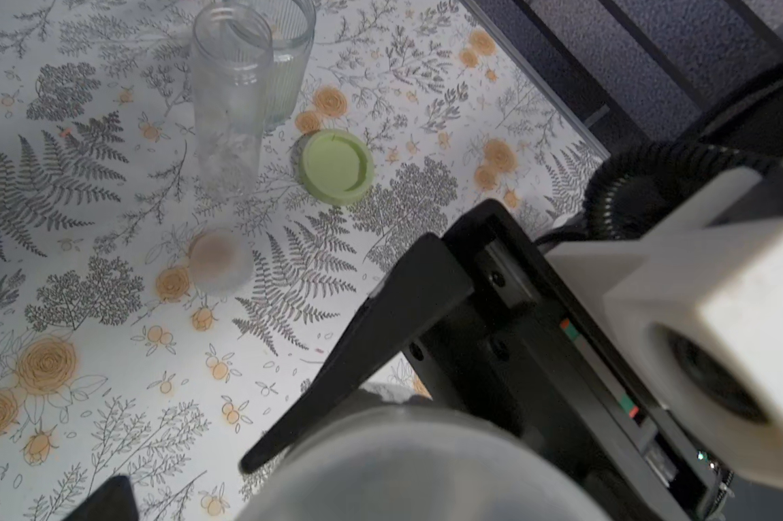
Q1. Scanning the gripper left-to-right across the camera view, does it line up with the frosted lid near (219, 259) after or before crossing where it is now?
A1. before

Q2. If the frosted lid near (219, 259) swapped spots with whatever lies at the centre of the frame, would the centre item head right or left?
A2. left

